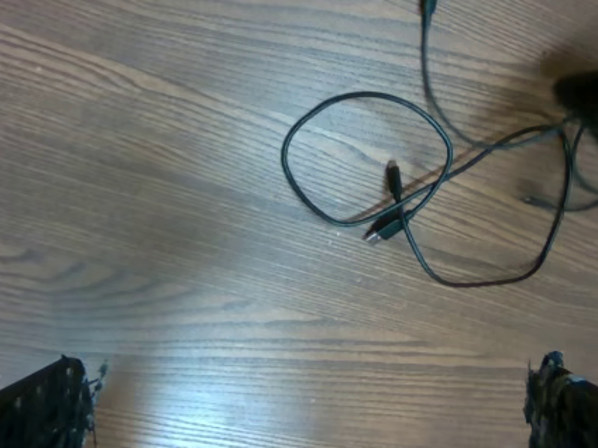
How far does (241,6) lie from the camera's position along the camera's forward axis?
1.222 ft

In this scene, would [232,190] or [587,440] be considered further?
[232,190]

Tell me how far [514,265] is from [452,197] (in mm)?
101

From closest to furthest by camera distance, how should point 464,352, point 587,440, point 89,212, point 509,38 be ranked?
point 587,440 < point 89,212 < point 509,38 < point 464,352

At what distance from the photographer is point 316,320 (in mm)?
425

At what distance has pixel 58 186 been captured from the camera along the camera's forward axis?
36.8cm

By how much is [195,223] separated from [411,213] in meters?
0.191

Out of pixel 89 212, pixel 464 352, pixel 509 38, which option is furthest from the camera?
pixel 464 352

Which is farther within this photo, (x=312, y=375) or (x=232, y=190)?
(x=312, y=375)

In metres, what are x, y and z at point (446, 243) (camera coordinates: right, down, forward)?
(0.142, 0.018, 0.436)

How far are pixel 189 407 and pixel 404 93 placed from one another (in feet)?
1.122

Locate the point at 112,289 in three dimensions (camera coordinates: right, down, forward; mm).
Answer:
(-155, 55, 387)

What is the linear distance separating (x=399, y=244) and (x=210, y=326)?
0.187 meters

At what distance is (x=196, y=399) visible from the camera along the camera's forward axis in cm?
41.5

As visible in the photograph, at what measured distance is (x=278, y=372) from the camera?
426 millimetres

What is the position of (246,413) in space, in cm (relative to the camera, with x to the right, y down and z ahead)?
(-4.9, 17.6, 42.6)

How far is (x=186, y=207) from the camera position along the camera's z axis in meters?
0.388

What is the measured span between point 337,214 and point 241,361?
15.9 centimetres

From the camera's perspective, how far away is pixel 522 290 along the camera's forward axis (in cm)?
46.0

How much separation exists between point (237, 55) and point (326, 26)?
0.080 meters

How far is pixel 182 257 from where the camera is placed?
1.292 ft

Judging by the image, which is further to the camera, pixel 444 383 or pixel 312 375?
pixel 444 383

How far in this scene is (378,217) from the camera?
41.9 cm
